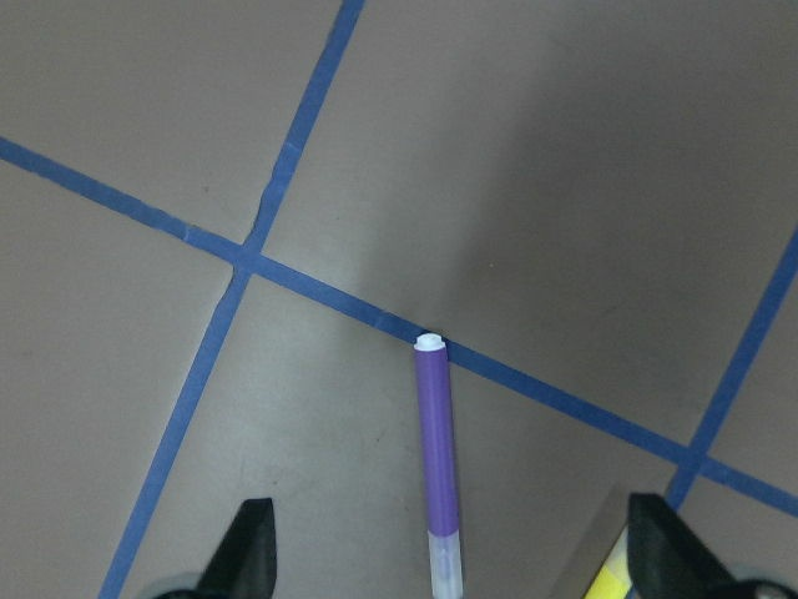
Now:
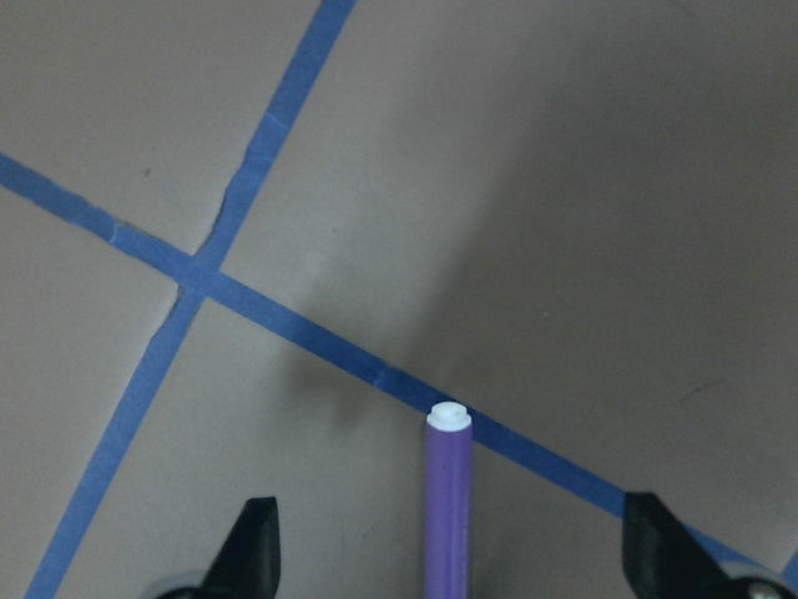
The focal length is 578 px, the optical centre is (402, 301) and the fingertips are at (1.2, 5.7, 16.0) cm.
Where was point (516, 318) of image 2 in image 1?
[471, 270]
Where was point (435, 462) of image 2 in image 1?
[422, 376]
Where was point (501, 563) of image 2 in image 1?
[479, 451]
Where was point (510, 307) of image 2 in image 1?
[466, 263]
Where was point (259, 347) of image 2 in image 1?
[292, 306]
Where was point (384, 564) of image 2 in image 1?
[393, 461]
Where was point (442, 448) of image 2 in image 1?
[425, 365]
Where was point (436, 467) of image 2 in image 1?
[423, 380]
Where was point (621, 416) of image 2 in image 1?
[554, 335]
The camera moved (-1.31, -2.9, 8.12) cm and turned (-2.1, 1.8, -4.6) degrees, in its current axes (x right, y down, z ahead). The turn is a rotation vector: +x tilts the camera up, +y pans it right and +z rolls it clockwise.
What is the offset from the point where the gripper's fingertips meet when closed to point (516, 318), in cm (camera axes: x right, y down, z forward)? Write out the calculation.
Same point in image 1: (471, 270)
Lens distortion: small
Without the rotation = (471, 270) rotated by (2.1, -1.8, 4.6) degrees = (456, 254)
Parallax in y = 254 - 318 = -64 px
Pixels from centre = 254 - 301 = -47 px
Depth = (focal length · move down - pixels from centre · move ahead) / parallax = (578 · (-2.9) - (-47) · 8.12) / (-64) = (-1676.2 - (-381.64)) / (-64) = -1294.56 / (-64) = 20.2 cm
Right of the camera = (x - centre x) · depth / focal length = (516 - 402) · 20.2 / 578 = 4.0 cm
Down from the camera = (y - centre y) · depth / focal length = (318 - 301) · 20.2 / 578 = 0.6 cm
Offset = (right, down, depth) - fingertips = (4.0, 0.6, 20.2) - (1.2, 5.7, 16.0) = (2.8, -5.1, 4.2) cm
Between the fingers? no
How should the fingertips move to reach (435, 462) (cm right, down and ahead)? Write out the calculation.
Same point in image 1: (422, 376)
Lens distortion: small
Without the rotation = (422, 376) rotated by (2.1, -1.8, 4.6) degrees = (399, 355)
Parallax in y = 355 - 462 = -107 px
Pixels from centre = 355 - 301 = 54 px
Depth = (focal length · move down - pixels from centre · move ahead) / parallax = (578 · (-2.9) - 54 · 8.12) / (-107) = (-1676.2 - 438.48) / (-107) = -2114.68 / (-107) = 19.8 cm
Right of the camera = (x - centre x) · depth / focal length = (435 - 402) · 19.8 / 578 = 1.1 cm
Down from the camera = (y - centre y) · depth / focal length = (462 - 301) · 19.8 / 578 = 5.5 cm
Offset = (right, down, depth) - fingertips = (1.1, 5.5, 19.8) - (1.2, 5.7, 16.0) = (-0.1, -0.2, 3.8) cm
Between the fingers? no
